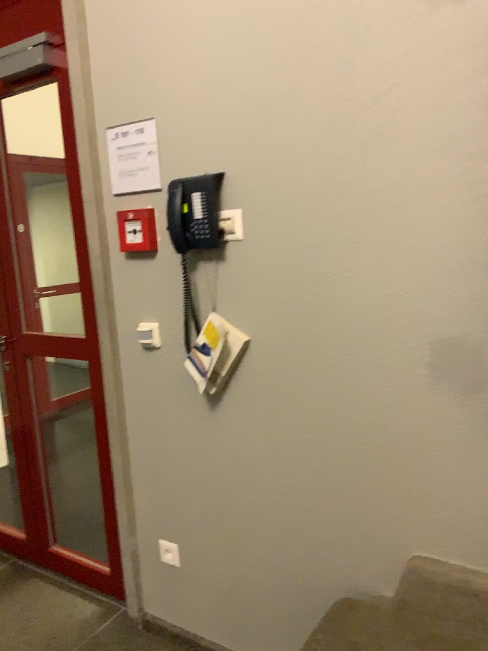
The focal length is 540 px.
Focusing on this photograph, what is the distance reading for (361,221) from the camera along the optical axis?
4.44 feet

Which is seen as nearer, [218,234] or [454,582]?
[454,582]

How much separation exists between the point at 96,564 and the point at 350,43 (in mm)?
2177

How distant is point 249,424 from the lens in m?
1.65

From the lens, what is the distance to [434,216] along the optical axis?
1.25 m

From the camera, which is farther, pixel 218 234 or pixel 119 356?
pixel 119 356

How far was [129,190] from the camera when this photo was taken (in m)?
1.75

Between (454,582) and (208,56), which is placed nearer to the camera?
(454,582)

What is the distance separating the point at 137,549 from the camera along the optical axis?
2.03m

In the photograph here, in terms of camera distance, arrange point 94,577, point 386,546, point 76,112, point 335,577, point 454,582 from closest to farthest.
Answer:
1. point 454,582
2. point 386,546
3. point 335,577
4. point 76,112
5. point 94,577

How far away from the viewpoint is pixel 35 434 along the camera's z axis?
240 cm

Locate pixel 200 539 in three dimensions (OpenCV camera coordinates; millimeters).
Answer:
(-144, 755, 1842)

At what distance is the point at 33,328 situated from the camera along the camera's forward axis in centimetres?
233

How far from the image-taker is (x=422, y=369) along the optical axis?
133cm

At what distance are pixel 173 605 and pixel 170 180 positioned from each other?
1507 millimetres

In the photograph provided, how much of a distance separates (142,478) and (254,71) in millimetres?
1397

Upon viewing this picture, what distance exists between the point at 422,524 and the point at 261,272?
2.60 feet

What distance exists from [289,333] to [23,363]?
4.47 ft

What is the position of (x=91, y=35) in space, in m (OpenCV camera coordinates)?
(-0.49, -0.91, 1.74)

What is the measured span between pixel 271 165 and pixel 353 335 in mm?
510

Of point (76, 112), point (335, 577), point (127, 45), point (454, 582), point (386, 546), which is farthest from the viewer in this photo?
point (76, 112)

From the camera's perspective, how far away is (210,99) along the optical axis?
1.54m

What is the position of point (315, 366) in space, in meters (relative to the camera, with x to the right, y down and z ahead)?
(0.20, 0.13, 1.49)
